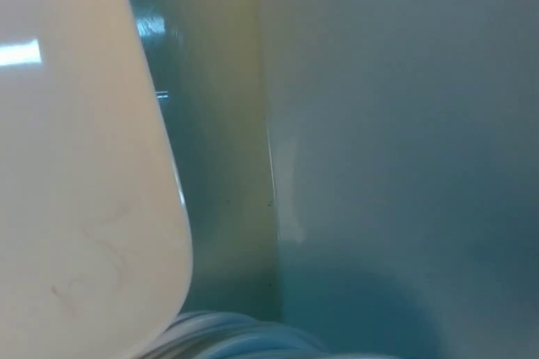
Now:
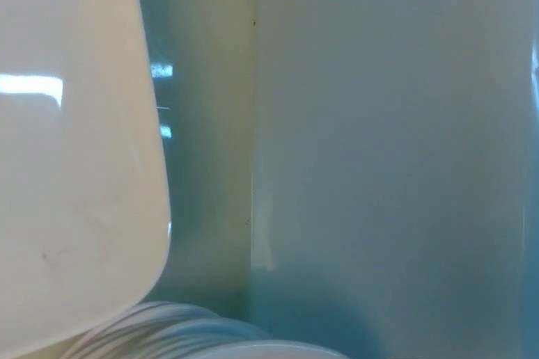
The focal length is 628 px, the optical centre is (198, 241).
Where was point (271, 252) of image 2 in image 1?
[300, 231]
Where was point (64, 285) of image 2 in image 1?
[80, 317]
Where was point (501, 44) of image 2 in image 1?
out of view
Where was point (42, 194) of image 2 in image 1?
[41, 219]
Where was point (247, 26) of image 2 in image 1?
out of view
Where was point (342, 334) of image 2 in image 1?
[391, 319]
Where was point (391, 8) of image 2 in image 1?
out of view
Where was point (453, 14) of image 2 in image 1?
out of view
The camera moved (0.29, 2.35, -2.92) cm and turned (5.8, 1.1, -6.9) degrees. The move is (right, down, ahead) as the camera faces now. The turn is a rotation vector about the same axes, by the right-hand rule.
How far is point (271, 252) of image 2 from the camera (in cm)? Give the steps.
In image 1: (300, 231)
Lens distortion: small
Without the rotation = (300, 231) rotated by (-5.8, -1.1, 6.9) degrees = (285, 306)
Shift in y = 306 - 252 = 54 px
Pixels from centre = 306 - 241 = 65 px
Depth = (focal length × move down - pixels from centre × move ahead) / shift = (628 × 2.35 - 65 × (-2.92)) / 54 = (1475.8 - (-189.8)) / 54 = 1665.6 / 54 = 30.8 cm
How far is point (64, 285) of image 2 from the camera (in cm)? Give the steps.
In image 1: (80, 317)
Lens distortion: small
Without the rotation = (80, 317) rotated by (-5.8, -1.1, 6.9) degrees = (53, 367)
Shift in y = 367 - 285 = 82 px
Pixels from centre = 367 - 241 = 126 px
Depth = (focal length × move down - pixels from centre × move ahead) / shift = (628 × 2.35 - 126 × (-2.92)) / 82 = (1475.8 - (-367.92)) / 82 = 1843.72 / 82 = 22.5 cm
